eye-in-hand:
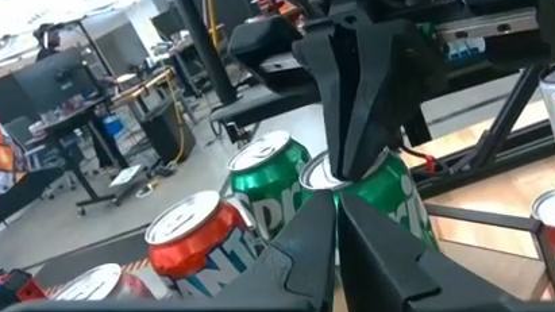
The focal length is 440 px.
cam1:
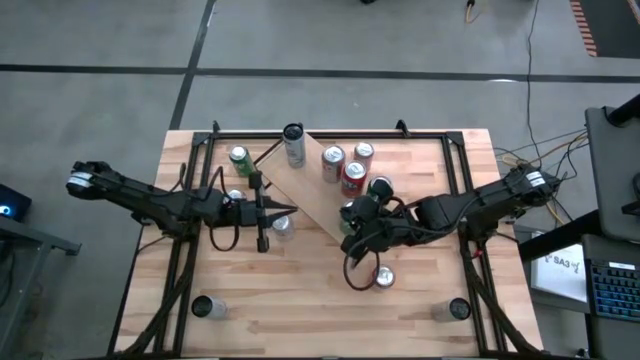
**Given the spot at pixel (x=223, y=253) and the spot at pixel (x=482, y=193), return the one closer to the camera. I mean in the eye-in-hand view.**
The spot at pixel (x=223, y=253).

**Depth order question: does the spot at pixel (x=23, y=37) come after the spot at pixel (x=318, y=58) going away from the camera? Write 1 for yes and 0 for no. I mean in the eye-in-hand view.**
1

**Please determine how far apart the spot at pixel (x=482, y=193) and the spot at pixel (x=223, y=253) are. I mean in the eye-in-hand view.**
0.458 m.

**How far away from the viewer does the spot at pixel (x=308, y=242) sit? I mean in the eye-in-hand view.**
0.076 m.

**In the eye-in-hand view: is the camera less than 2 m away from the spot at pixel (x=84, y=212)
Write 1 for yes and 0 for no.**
0

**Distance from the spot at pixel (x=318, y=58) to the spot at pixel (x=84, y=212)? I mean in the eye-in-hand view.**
4.413 m.

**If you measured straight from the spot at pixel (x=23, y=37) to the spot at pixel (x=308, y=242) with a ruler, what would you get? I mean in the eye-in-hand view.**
5.670 m.

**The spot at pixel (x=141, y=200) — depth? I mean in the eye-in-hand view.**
3.809 m.

